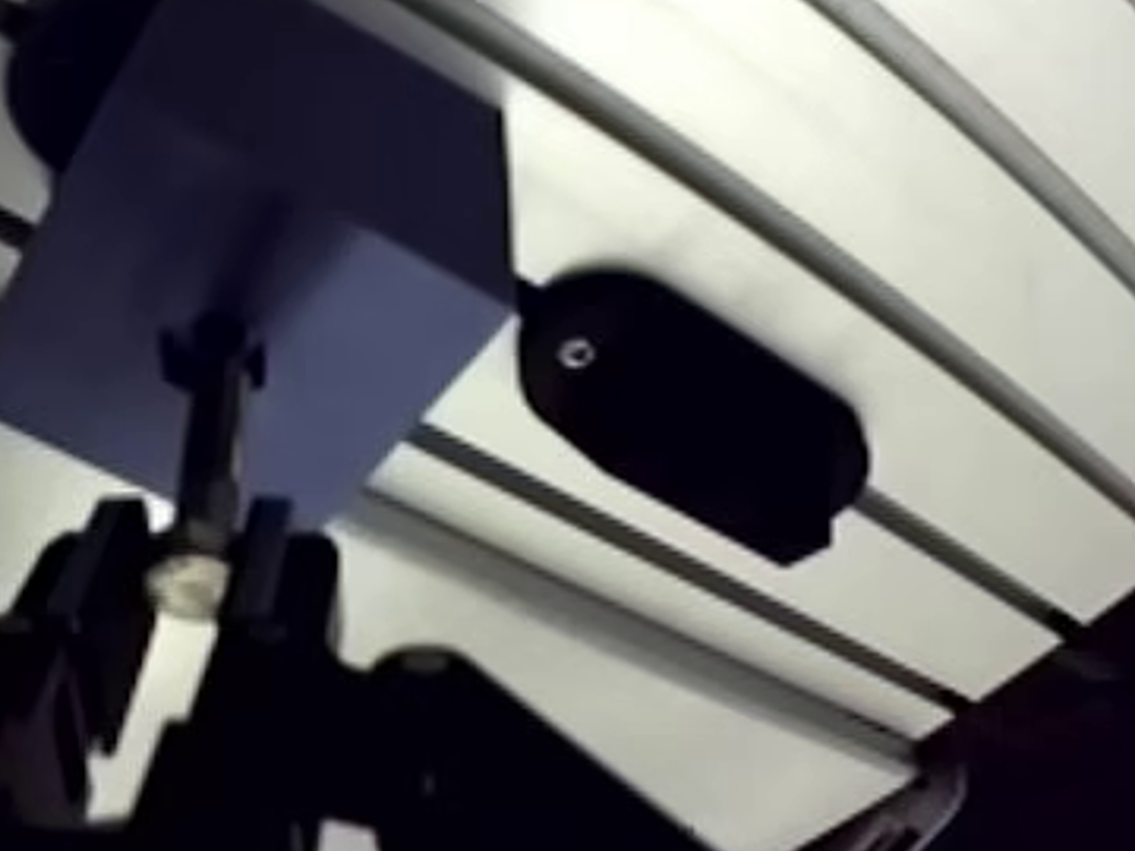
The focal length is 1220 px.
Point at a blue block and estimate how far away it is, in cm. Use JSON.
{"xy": [282, 162], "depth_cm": 18.7}
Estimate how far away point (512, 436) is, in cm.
30.8
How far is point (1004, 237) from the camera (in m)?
0.262
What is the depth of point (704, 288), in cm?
27.6
